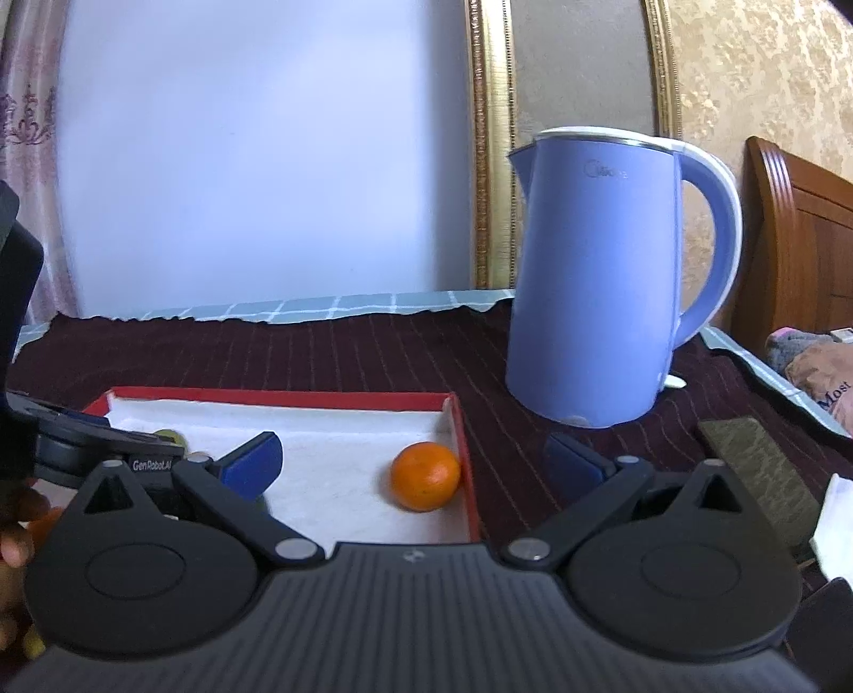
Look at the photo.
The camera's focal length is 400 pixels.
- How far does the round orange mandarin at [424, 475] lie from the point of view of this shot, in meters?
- 0.211 meters, roughly.
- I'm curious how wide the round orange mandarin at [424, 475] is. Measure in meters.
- It's about 0.043 meters across.
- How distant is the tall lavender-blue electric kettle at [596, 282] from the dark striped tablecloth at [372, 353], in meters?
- Straight line: 0.246 meters.
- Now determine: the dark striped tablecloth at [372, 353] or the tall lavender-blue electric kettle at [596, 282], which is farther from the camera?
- the dark striped tablecloth
